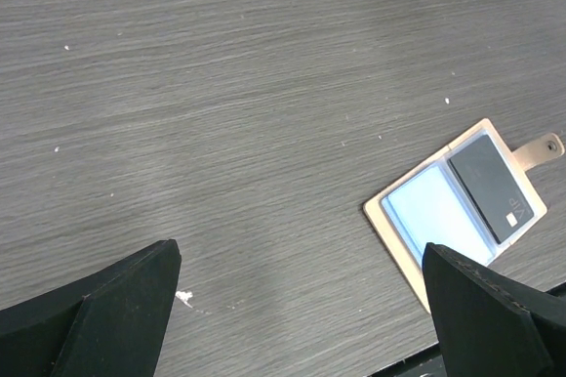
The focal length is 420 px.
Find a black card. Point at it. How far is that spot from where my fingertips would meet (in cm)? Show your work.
Where the fingertips would meet: pixel (298, 253), depth ≈ 14.9 cm
Black card: pixel (478, 165), depth ≈ 36.7 cm
Ahead = object depth - fingertip depth = 36.7 - 14.9 = 21.8 cm
Right of the fingertips ≈ 15.3 cm
Down from the fingertips ≈ -5.0 cm
Distance = sqrt(ahead^2 + right^2 + down^2) = sqrt(21.8^2 + 15.3^2 + (-5.0)^2) = 27.1 cm
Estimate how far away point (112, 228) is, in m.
0.276
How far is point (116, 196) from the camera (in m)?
0.280
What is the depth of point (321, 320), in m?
0.307
